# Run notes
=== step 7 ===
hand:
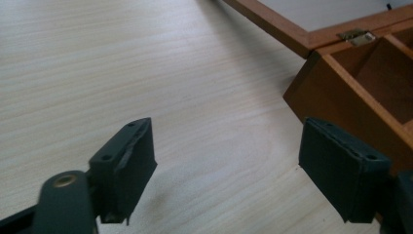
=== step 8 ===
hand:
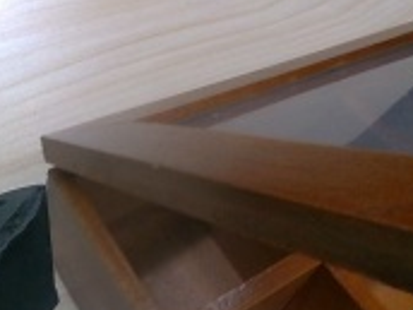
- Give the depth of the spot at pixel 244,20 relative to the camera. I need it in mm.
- 340 mm.
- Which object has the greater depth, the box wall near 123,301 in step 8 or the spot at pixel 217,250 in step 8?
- The spot at pixel 217,250 in step 8.
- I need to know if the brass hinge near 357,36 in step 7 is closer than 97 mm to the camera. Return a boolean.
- False
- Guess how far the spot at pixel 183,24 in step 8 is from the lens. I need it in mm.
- 320 mm.
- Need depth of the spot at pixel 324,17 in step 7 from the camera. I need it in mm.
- 251 mm.
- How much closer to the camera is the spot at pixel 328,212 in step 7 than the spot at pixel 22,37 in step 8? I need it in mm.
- 144 mm.
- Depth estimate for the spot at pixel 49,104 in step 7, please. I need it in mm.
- 152 mm.
